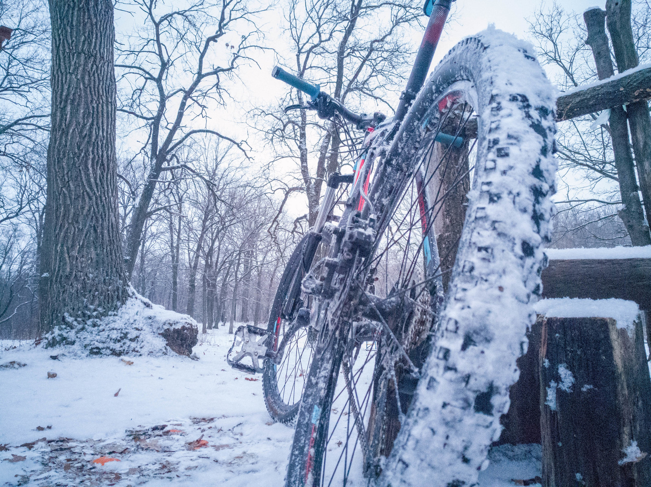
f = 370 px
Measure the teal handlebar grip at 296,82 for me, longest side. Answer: Roughly 12.0 cm
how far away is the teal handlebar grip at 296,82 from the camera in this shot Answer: Roughly 83.7 cm
